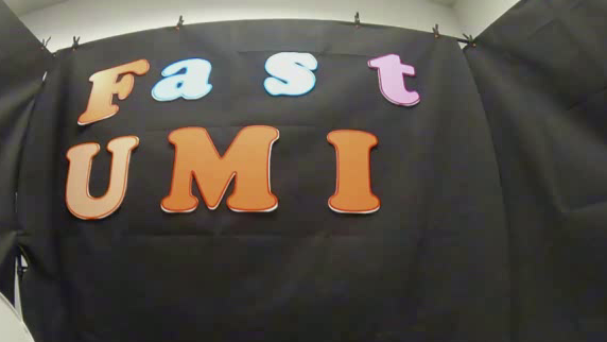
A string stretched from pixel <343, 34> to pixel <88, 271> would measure 1.6 metres.
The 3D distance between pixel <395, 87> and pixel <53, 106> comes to 1.6 metres.
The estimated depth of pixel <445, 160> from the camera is 1.3 metres.
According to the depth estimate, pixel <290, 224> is 1.1 metres from the camera.
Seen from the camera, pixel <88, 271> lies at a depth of 1.1 metres.
